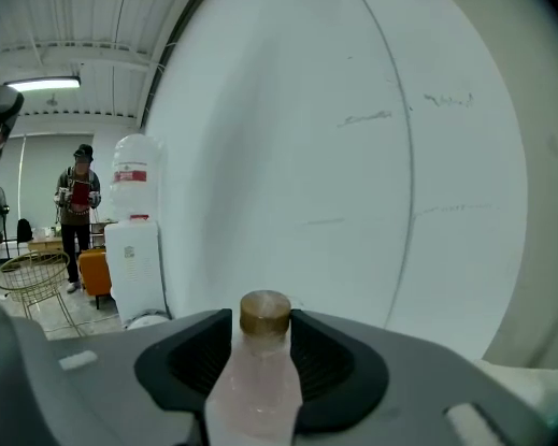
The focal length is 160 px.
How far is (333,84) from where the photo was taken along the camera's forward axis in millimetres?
141

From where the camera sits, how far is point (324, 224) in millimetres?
161

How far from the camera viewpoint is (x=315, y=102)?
0.157 m

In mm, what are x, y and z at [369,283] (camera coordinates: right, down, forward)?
(82, 53, 133)

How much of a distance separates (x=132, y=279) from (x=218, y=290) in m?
0.753

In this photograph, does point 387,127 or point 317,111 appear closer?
point 387,127

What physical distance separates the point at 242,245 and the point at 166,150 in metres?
0.760

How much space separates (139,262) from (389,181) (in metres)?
1.031

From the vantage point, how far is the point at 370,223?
13.2cm

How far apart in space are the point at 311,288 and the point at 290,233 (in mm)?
66

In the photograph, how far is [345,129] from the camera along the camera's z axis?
14.0 cm

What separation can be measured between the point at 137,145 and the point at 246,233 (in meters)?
0.941

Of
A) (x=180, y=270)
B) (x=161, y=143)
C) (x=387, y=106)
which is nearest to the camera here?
(x=387, y=106)

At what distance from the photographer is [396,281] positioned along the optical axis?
118 millimetres

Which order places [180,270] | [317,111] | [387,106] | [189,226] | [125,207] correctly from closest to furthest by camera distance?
[387,106] < [317,111] < [189,226] < [180,270] < [125,207]

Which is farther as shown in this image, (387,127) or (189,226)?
(189,226)

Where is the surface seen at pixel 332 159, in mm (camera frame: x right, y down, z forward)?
(53, -62, 152)

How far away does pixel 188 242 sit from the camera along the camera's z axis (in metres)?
0.427

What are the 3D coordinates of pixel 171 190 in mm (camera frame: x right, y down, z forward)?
(-427, -134, 561)

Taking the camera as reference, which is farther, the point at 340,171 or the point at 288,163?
the point at 288,163

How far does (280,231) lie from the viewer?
0.199 m

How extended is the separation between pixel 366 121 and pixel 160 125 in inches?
51.30

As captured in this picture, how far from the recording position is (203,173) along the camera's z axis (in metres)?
0.342
